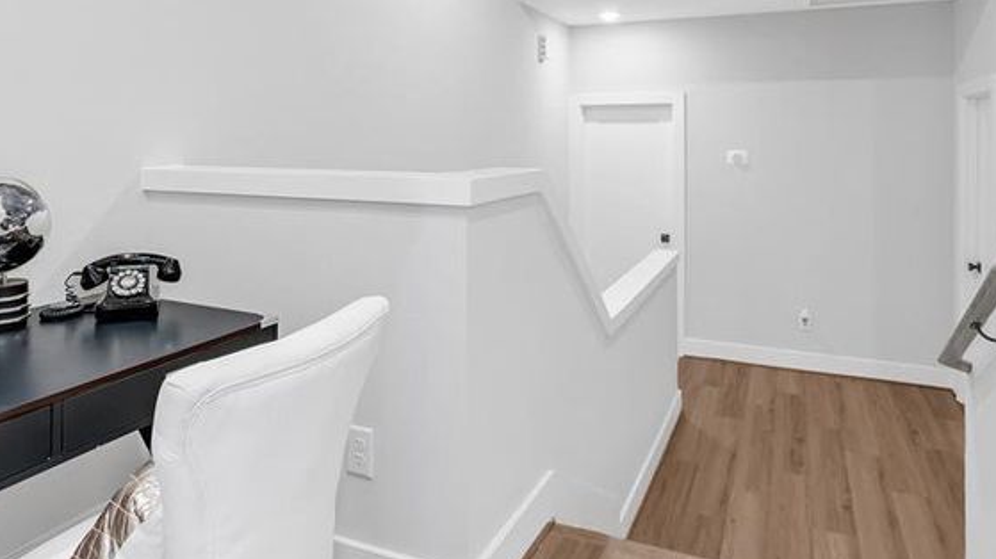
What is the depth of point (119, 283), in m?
1.762
